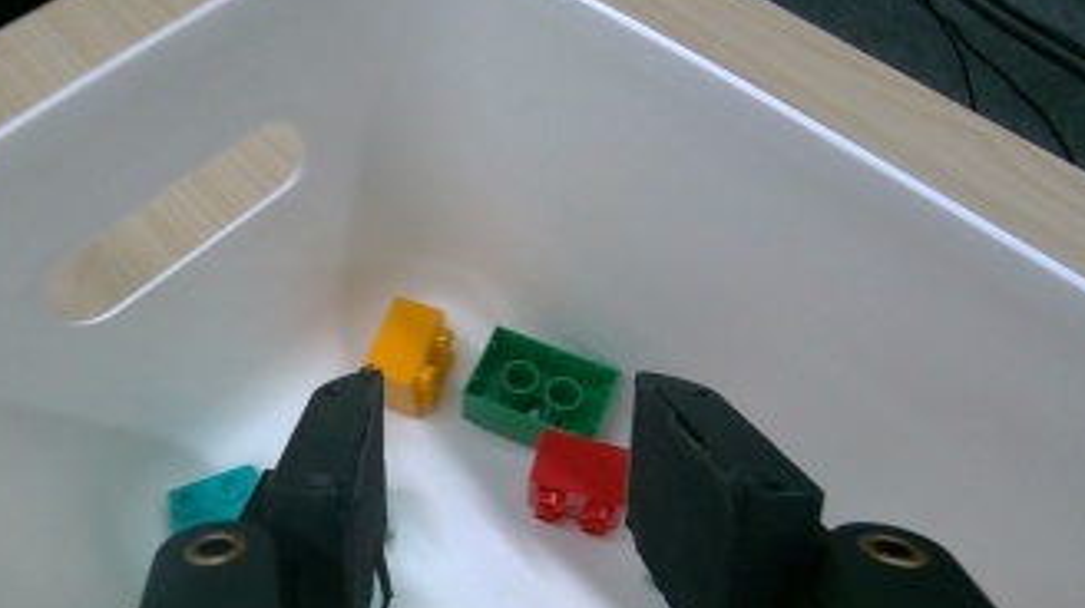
How should the green brick located at (544, 384) be displaced, using the camera's left/right, up/down and forward/back directions, so that it sits where the red brick located at (580, 474) is?
Options: right: 0.008 metres, up: 0.028 metres, back: 0.027 metres | right: 0.008 metres, down: 0.028 metres, back: 0.027 metres
Answer: right: 0.008 metres, down: 0.028 metres, back: 0.027 metres
Is the width of the green brick located at (544, 384) over 0.081 metres?
Options: Yes | No
Answer: No
